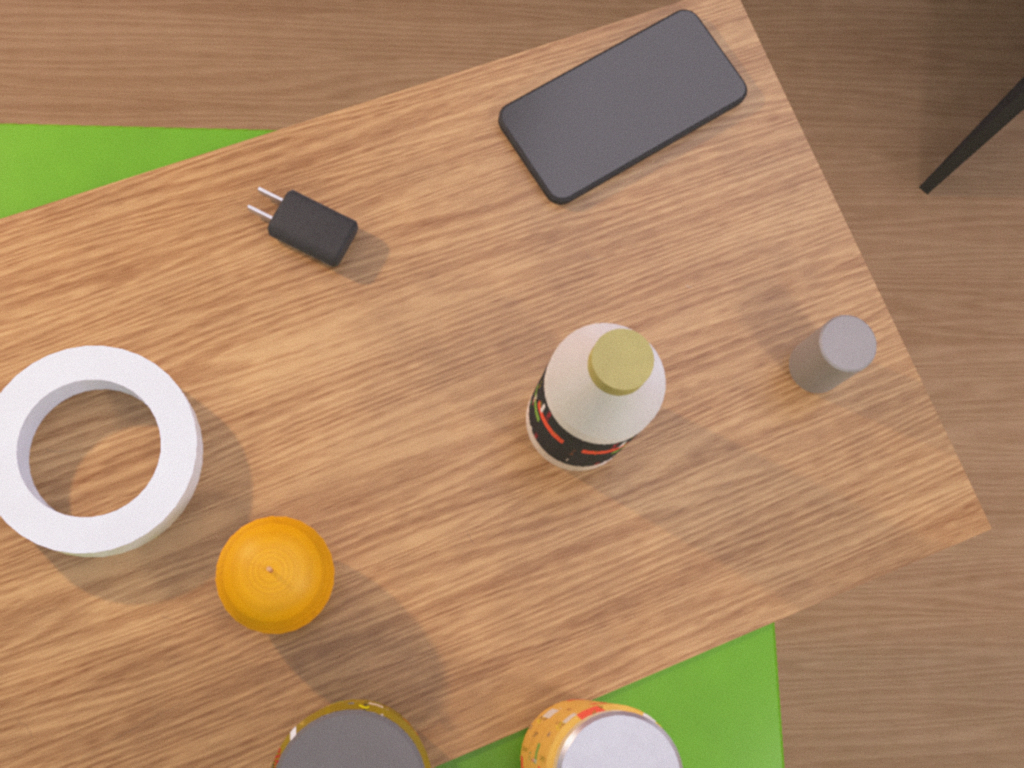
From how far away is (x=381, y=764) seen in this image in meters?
0.562

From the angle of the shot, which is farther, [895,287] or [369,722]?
[895,287]

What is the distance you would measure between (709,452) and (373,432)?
197 mm

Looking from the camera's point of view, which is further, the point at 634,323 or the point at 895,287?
the point at 895,287

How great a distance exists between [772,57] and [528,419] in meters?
0.990

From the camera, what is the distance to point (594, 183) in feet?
2.419

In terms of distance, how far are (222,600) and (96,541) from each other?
0.252 ft

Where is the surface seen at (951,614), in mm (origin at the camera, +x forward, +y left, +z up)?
(1384, -502, -263)

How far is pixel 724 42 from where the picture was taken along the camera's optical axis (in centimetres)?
77.7

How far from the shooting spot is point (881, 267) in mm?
1475

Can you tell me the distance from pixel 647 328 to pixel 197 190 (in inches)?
11.03

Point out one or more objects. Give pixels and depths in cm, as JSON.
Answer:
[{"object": "bottle", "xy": [595, 396], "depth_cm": 58.9}, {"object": "phone", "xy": [621, 106], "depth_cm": 75.0}]

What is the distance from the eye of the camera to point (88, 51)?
1.437 meters

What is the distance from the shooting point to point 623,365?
0.571 metres

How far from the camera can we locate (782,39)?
5.034 ft

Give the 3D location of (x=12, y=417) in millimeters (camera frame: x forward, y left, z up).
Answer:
(654, 270, -18)

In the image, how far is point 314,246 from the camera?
0.702 metres

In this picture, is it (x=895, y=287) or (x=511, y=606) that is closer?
(x=511, y=606)
